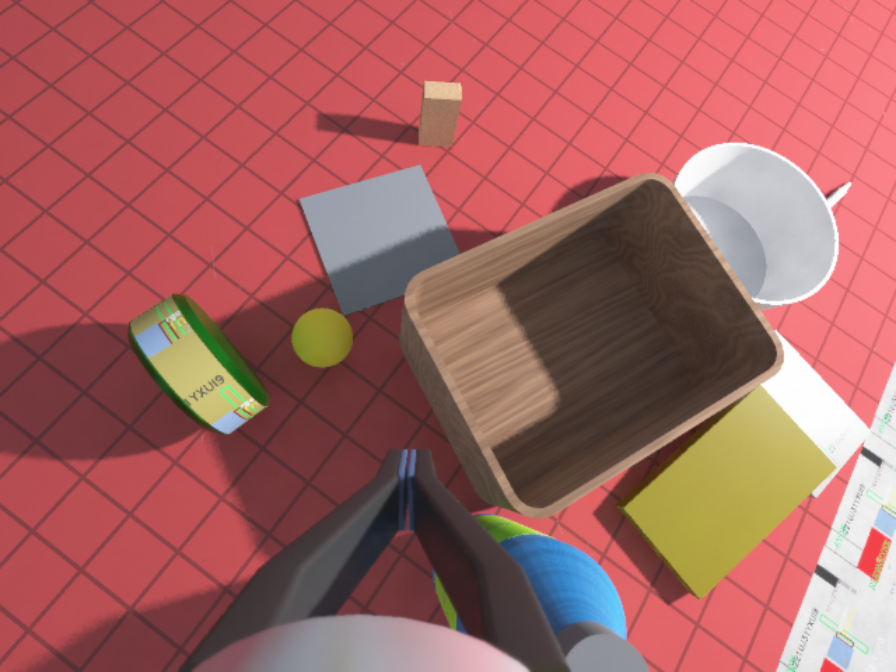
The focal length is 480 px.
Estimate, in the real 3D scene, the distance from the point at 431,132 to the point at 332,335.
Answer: Approximately 0.188 m.
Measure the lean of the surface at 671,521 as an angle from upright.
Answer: Approximately 82°.
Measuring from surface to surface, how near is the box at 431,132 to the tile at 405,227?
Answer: Approximately 0.019 m.
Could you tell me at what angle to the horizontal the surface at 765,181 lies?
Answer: Approximately 81°.
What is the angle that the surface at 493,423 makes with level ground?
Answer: Approximately 0°.
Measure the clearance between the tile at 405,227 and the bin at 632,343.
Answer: Approximately 0.014 m.
